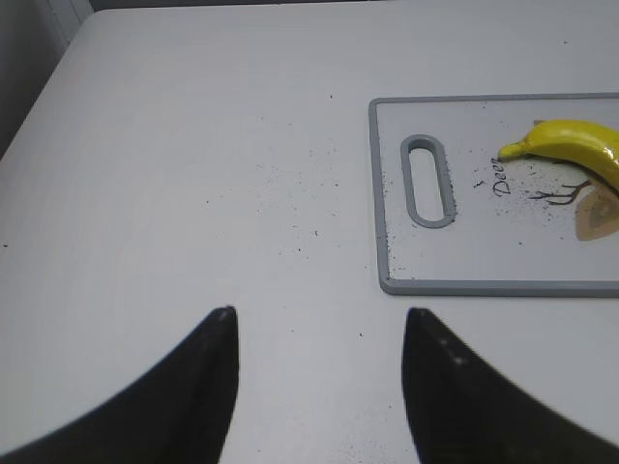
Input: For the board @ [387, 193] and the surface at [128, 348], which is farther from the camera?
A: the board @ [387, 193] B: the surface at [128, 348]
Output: A
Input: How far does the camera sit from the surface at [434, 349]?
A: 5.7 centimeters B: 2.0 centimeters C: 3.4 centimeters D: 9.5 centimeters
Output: D
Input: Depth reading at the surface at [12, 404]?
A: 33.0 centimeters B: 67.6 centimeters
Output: A
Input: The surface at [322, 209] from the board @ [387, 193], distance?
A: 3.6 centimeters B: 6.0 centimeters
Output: B
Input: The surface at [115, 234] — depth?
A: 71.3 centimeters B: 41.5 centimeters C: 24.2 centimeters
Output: B
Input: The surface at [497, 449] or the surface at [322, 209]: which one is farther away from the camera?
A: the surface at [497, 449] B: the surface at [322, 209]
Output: B
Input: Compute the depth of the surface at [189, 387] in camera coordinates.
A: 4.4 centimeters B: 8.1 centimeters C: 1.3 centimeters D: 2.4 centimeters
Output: B
